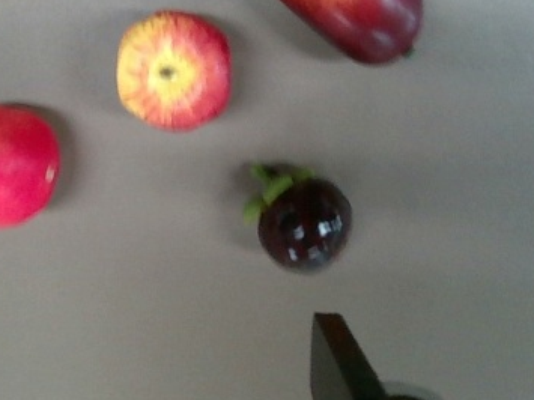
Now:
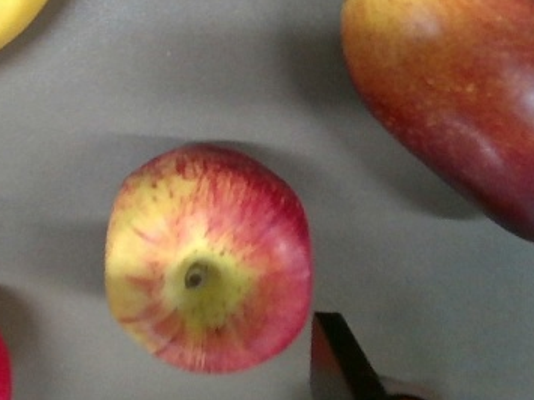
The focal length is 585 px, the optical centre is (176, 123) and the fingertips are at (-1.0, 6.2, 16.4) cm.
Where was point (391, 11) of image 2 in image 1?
out of view
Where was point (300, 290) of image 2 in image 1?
[222, 79]
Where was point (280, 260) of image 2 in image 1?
[211, 62]
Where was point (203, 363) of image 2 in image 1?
[171, 121]
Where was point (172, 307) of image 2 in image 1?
[153, 89]
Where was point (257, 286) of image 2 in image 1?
[199, 76]
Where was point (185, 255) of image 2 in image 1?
[160, 58]
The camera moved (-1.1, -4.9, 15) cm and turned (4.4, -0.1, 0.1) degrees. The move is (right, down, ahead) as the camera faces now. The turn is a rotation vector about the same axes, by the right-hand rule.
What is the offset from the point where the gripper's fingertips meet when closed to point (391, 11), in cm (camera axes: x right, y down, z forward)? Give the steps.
Same point in image 1: out of view, so can't triangulate
Depth ≈ 17.7 cm
Right of the camera = (x - centre x) × depth / focal length = (391 - 176) × 17.7 / 585 = 6.5 cm
Down from the camera = (y - centre y) × depth / focal length = (11 - 123) × 17.7 / 585 = -3.4 cm
From the fingertips = (right, down, depth) - fingertips = (6.5, -3.4, 17.7) - (-1.0, 6.2, 16.4) = (7.5, -9.6, 1.3) cm
Between the fingers? no
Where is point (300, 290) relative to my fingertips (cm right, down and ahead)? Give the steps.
Same point in image 1: (222, 79)
Lens distortion: small
Without the rotation = (222, 79) rotated by (-4.4, 0.1, -0.1) degrees = (223, 124)
Disparity in y = 124 - 290 = -166 px
Pixels from centre = 124 - 123 = 1 px
Depth = (focal length × move down - pixels from centre × move ahead) / disparity = (585 × (-4.9) - 1 × 15) / (-166) = (-2866.5 - 15) / (-166) = -2881.5 / (-166) = 17.4 cm
Right of the camera = (x - centre x) × depth / focal length = (300 - 176) × 17.4 / 585 = 3.7 cm
Down from the camera = (y - centre y) × depth / focal length = (290 - 123) × 17.4 / 585 = 5.0 cm
From the fingertips = (right, down, depth) - fingertips = (3.7, 5.0, 17.4) - (-1.0, 6.2, 16.4) = (4.7, -1.2, 1.0) cm
Between the fingers? maybe
